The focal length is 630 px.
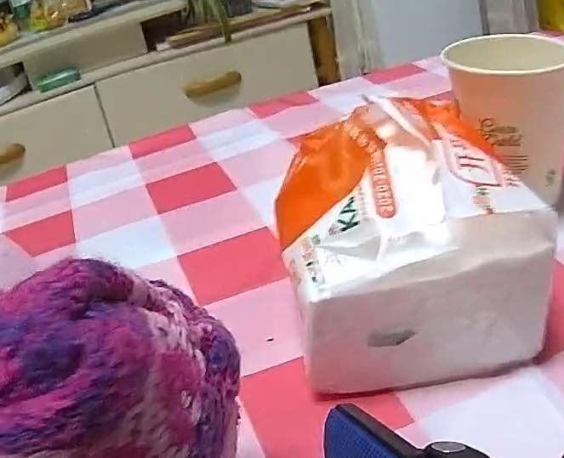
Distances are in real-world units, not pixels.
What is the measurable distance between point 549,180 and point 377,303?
0.476 ft

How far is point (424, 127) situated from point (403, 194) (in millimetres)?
40

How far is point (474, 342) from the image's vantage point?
21.2 cm

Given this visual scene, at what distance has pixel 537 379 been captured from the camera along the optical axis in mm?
212

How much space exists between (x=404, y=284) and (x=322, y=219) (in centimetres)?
3.9

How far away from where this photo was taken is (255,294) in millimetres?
286

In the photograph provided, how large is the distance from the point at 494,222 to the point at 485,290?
0.073ft

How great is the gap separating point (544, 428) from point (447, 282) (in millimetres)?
59

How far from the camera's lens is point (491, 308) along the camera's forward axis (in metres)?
0.21

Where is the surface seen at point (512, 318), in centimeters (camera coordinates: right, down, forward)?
(8.0, 2.9, 20.8)

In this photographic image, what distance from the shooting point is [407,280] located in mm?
200

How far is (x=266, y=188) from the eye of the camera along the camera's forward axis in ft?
1.24

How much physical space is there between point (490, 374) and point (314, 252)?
0.258 feet

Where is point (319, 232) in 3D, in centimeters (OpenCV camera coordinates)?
(1.3, 0.1, 21.7)

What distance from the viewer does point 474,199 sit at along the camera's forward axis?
208 millimetres

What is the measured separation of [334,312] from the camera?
20.2cm

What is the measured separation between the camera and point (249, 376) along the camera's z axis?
23.9 cm

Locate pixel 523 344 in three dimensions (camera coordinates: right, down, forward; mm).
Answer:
(87, 39, 214)
